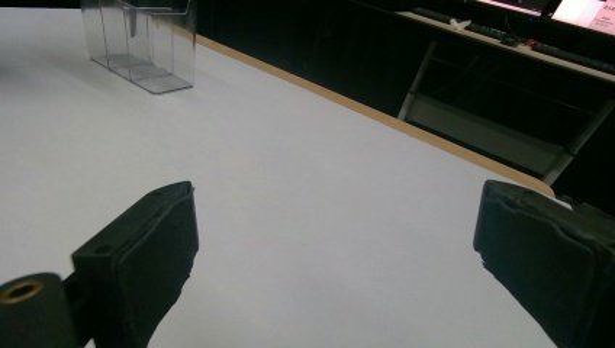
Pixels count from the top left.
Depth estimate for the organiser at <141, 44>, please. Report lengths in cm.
That's 32.9 cm.
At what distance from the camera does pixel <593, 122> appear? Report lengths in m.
About 1.333 m from the camera.
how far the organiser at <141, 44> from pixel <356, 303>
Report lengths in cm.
Around 32.7 cm, point to point.
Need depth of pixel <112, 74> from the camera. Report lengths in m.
0.372 m.
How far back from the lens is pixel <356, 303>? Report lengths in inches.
Roughly 7.6 in.
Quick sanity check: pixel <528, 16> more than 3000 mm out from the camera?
nope
